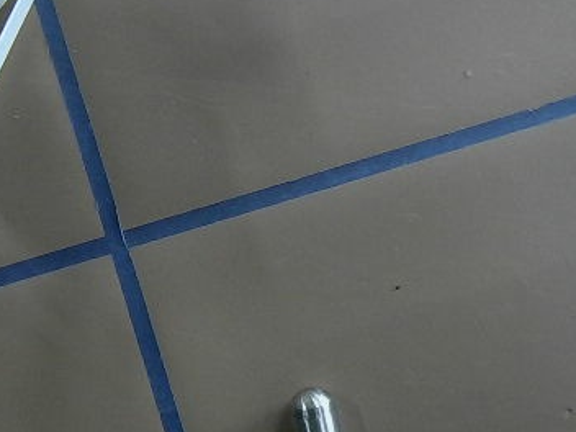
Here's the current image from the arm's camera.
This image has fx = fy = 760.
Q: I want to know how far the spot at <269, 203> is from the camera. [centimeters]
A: 40.8
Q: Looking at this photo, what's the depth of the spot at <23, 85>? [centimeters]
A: 41.1
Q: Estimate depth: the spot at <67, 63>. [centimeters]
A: 41.1
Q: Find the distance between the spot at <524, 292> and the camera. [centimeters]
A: 40.5
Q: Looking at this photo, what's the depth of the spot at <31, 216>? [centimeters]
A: 41.0
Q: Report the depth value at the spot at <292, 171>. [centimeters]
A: 40.8
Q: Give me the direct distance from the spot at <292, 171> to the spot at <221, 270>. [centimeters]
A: 6.5
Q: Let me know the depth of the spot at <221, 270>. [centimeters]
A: 40.8
